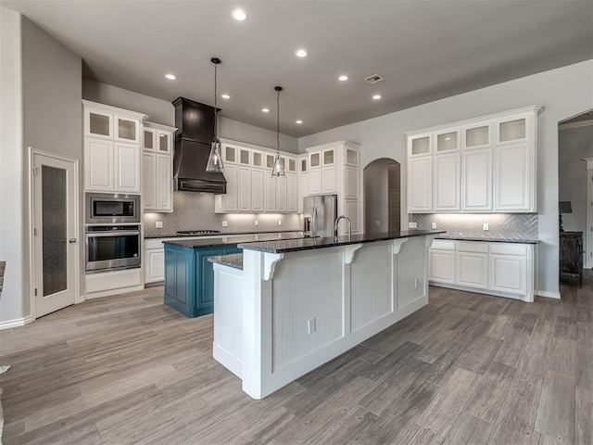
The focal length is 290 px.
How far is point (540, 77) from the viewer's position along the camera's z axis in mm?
4402

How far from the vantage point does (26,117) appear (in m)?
3.33

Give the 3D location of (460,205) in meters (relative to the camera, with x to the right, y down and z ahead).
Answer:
(2.76, -0.29, 4.93)

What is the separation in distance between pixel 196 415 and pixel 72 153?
13.0ft

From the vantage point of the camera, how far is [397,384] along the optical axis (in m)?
2.16

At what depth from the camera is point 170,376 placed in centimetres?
226

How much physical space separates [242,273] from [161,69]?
3732mm

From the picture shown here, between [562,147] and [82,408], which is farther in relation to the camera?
[562,147]

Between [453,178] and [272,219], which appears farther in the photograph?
[272,219]

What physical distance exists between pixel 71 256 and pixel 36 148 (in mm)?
1454

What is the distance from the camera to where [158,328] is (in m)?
3.21

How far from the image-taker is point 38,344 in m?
2.80

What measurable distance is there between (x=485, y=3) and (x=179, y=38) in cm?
334

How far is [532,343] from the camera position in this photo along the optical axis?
2848 millimetres

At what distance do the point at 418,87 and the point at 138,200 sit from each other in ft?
16.3

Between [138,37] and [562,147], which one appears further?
[562,147]

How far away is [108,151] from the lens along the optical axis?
14.6 ft

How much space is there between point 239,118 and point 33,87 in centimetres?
365

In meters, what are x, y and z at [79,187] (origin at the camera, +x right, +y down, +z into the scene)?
(-3.07, -0.49, 4.13)

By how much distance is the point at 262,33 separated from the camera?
3404mm

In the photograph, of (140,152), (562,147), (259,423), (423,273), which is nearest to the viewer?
(259,423)

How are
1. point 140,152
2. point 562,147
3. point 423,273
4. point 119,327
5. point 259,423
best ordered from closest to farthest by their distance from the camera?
point 259,423 < point 119,327 < point 423,273 < point 140,152 < point 562,147

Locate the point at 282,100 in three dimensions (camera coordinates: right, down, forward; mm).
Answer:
(-267, -2263, 5430)
